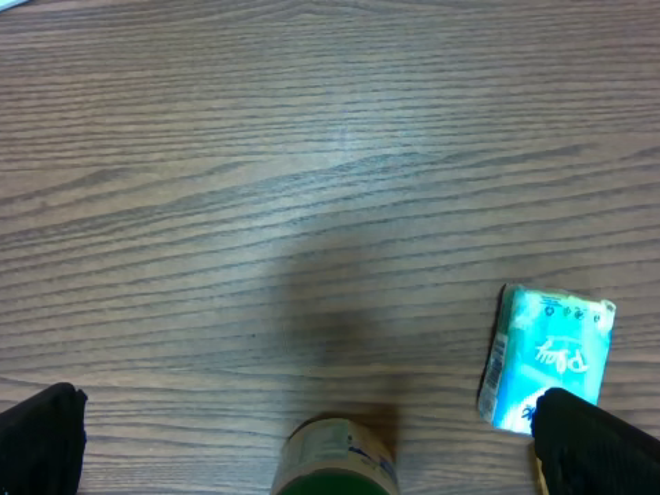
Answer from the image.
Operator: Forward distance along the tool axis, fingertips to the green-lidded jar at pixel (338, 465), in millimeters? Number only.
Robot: 65
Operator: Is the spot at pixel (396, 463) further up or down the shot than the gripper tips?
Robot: down
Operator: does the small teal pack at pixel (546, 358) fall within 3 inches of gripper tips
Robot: no
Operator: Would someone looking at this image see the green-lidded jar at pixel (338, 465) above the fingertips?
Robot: no
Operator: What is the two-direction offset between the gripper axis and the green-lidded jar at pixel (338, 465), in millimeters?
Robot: right by 7, then down by 97
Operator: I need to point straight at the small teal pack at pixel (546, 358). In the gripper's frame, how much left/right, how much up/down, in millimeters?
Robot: right by 112, then down by 73
